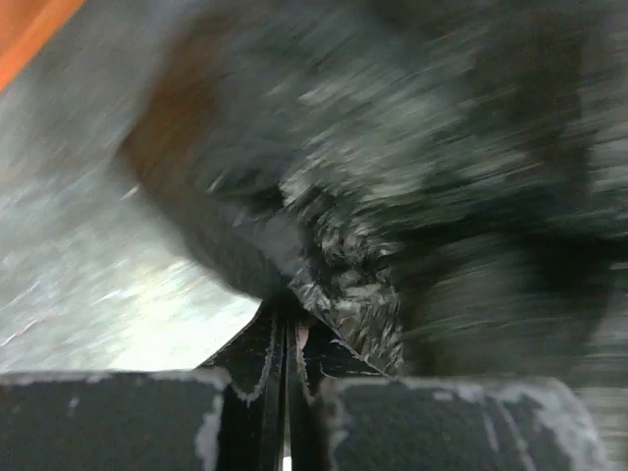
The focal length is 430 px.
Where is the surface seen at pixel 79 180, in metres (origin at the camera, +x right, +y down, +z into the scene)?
(-0.131, -0.031, 0.230)

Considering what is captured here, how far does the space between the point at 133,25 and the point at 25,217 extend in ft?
0.39

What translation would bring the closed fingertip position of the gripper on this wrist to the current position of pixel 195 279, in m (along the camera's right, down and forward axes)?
(-0.075, 0.012, 0.149)

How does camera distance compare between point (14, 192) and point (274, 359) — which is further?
point (14, 192)

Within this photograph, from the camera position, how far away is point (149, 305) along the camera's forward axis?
283mm

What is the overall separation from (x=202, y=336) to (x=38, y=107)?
189 mm

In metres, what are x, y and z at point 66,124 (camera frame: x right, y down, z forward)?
(-0.132, -0.059, 0.217)

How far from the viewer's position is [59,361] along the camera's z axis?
0.837 feet

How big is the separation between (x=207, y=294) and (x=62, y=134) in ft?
0.47

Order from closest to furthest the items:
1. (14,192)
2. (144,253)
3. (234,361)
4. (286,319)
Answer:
(234,361) → (286,319) → (14,192) → (144,253)

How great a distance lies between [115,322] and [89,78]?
0.15 m

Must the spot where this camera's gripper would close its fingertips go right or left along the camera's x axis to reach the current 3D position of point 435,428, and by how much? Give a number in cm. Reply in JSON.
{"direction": "right", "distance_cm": 1.9}

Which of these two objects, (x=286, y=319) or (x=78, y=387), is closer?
(x=78, y=387)

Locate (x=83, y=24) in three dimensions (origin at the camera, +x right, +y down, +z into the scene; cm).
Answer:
(-11.7, -10.7, 20.8)

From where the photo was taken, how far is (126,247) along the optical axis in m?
0.26

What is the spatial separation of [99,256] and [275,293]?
17.1cm

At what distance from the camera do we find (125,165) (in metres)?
0.24

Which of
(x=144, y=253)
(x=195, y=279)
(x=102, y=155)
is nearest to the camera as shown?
(x=102, y=155)

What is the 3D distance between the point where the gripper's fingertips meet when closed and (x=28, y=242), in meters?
0.17

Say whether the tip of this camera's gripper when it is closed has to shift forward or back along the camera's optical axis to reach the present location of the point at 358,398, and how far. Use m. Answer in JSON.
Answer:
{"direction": "back", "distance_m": 0.117}

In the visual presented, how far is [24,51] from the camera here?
160 millimetres

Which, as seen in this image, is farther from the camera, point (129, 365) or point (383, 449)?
point (129, 365)

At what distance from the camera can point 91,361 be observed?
0.882 ft

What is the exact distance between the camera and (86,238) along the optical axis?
0.796ft

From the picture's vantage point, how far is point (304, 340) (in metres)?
0.09

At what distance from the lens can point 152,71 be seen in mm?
235

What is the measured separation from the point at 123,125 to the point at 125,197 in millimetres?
43
